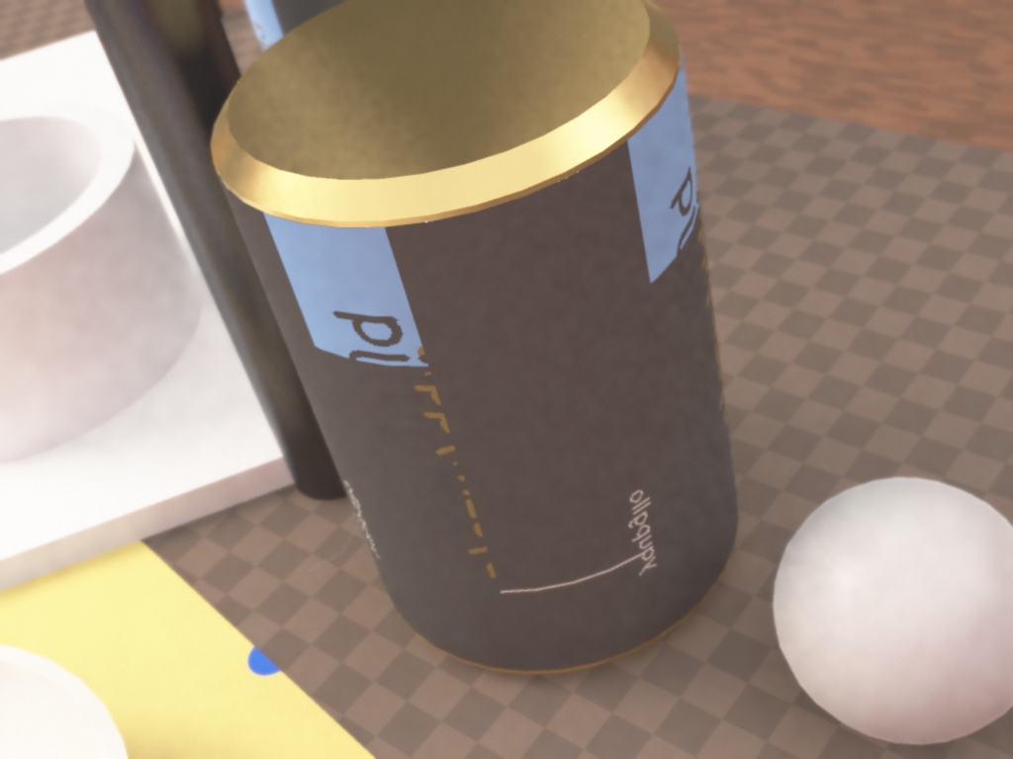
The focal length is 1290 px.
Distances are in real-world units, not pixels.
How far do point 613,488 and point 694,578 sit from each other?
36 mm

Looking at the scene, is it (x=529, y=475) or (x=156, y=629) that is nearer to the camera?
(x=529, y=475)

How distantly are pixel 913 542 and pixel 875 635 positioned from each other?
0.050 ft

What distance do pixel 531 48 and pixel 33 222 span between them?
0.716 feet

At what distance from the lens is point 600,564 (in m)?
0.22

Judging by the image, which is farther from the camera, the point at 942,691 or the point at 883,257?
the point at 883,257

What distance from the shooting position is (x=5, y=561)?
284mm

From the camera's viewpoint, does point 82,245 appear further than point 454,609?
Yes

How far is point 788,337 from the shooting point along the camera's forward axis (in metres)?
0.30

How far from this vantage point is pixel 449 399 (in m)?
0.19

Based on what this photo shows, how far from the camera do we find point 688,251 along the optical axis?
20.1 cm

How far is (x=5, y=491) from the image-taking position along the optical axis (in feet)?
0.99

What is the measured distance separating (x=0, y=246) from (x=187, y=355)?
7.9cm

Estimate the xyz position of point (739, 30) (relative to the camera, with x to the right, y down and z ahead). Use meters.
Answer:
(0.363, -0.545, 2.006)

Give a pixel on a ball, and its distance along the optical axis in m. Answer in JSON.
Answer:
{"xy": [901, 610], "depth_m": 0.191}

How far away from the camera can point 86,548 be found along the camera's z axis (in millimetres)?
289

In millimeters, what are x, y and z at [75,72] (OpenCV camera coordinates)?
(-160, -114, 477)

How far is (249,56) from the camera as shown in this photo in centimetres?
47.9
